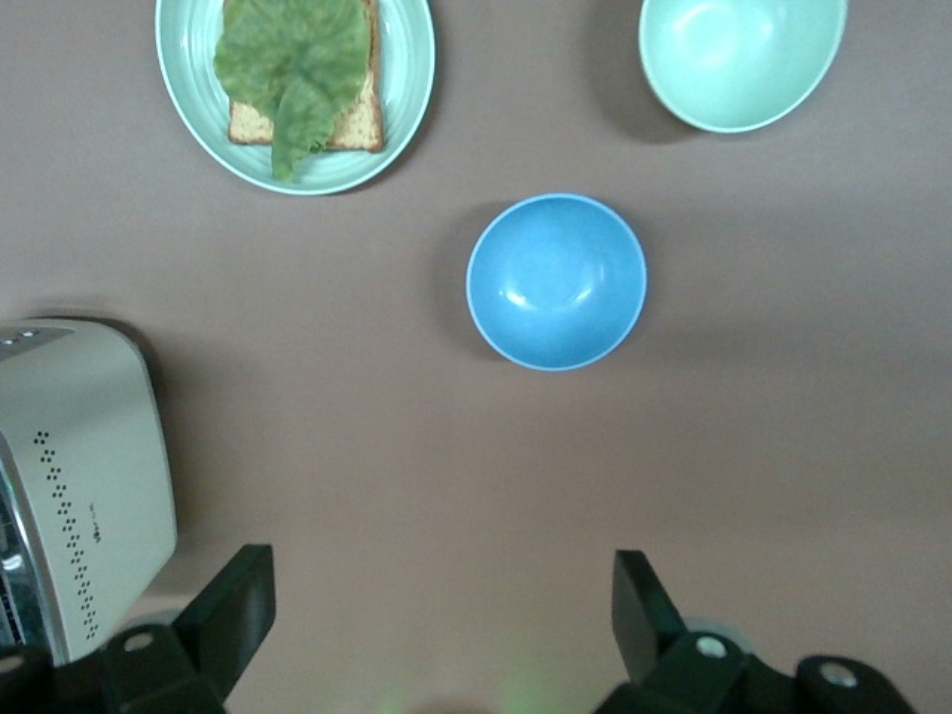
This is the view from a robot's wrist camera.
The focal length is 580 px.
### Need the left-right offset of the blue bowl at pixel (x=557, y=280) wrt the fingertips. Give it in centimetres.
Right: 7.3 centimeters.

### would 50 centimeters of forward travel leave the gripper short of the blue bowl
No.

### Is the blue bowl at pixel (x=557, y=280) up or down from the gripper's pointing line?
Up.

